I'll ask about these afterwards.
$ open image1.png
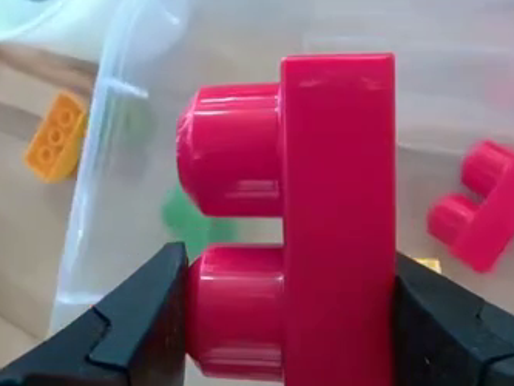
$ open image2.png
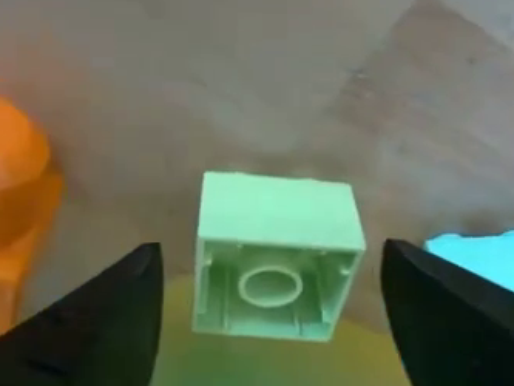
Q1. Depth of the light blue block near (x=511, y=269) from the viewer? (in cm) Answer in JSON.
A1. {"result_cm": 11.3}

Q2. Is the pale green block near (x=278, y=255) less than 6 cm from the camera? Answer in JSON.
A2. {"result": false}

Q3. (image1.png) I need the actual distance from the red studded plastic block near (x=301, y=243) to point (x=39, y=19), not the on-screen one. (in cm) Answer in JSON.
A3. {"result_cm": 23.5}

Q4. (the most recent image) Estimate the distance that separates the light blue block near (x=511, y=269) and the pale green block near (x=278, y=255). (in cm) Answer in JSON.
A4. {"result_cm": 5.3}

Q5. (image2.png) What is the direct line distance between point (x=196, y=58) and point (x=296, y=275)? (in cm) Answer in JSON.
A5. {"result_cm": 4.7}

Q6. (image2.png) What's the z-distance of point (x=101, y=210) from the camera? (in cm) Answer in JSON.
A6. {"result_cm": 12.0}

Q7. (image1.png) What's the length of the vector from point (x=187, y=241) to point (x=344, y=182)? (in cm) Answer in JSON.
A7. {"result_cm": 24.0}

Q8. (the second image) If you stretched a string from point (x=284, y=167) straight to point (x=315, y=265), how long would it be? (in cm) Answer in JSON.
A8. {"result_cm": 2.3}

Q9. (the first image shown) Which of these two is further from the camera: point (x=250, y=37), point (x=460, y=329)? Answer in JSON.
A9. {"result": "point (x=250, y=37)"}

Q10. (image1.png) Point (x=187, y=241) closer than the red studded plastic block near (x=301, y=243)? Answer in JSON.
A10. {"result": false}

